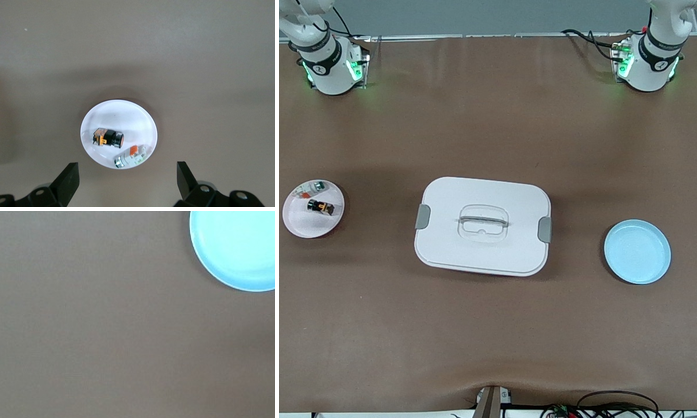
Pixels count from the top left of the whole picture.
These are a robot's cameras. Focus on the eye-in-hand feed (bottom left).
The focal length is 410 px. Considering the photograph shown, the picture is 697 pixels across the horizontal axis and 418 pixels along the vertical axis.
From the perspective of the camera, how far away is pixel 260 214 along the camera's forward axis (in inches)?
21.39

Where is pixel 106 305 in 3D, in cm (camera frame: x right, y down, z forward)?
(-4.3, -1.4, 60.8)

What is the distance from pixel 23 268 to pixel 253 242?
0.33 metres

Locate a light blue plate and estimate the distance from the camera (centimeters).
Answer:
(258,220), 54.6 centimeters

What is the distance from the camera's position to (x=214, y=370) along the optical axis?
23.79 inches

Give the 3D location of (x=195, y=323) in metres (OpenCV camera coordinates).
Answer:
(0.086, 0.014, 0.594)

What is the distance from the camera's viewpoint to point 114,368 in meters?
0.63

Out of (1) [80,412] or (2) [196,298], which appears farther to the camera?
(1) [80,412]

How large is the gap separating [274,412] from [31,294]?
0.40 metres

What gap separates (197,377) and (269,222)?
0.25m

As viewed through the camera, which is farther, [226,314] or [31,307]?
[31,307]

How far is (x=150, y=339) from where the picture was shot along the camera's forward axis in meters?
0.61

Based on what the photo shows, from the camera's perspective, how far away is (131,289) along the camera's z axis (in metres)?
0.60

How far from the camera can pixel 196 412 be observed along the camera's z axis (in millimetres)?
623

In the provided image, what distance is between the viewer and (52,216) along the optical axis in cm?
59.4

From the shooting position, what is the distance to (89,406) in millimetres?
647

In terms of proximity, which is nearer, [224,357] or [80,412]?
[224,357]

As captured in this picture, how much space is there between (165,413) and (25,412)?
0.22 m
